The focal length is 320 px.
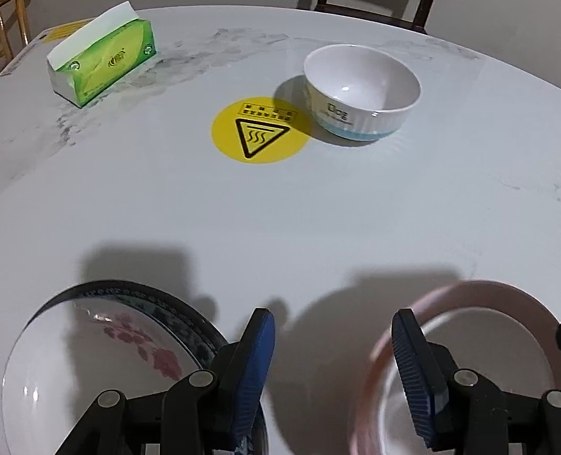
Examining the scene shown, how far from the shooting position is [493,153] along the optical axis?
31.4cm

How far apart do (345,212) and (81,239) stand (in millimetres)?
231

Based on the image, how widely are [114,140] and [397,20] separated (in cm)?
91.5

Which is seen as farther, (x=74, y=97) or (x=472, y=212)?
(x=74, y=97)

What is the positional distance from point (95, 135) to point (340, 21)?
0.410m

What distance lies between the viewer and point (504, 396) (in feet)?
0.185

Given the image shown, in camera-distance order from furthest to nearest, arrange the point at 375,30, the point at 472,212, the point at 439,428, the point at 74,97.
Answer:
1. the point at 375,30
2. the point at 74,97
3. the point at 472,212
4. the point at 439,428

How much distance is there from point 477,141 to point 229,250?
30.6 cm

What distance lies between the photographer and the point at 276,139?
303 mm

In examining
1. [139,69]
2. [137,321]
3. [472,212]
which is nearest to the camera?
[137,321]

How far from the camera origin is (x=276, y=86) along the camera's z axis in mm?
346

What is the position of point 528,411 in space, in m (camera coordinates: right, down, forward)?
(0.061, 0.048, 0.054)

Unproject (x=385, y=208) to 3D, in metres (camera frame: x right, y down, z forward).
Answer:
(0.090, -0.017, 0.267)

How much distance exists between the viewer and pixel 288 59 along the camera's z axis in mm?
378

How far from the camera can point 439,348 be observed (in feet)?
0.273

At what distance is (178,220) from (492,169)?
32.7cm

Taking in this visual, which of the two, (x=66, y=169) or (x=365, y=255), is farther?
(x=66, y=169)

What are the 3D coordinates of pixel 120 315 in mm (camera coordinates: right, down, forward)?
(-103, 54, 181)

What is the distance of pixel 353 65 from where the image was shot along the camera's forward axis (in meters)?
0.307

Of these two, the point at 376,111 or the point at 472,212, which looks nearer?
the point at 376,111

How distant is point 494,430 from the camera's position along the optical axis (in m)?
0.048

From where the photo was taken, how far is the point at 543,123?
14.39 inches

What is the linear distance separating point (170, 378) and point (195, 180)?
165 millimetres
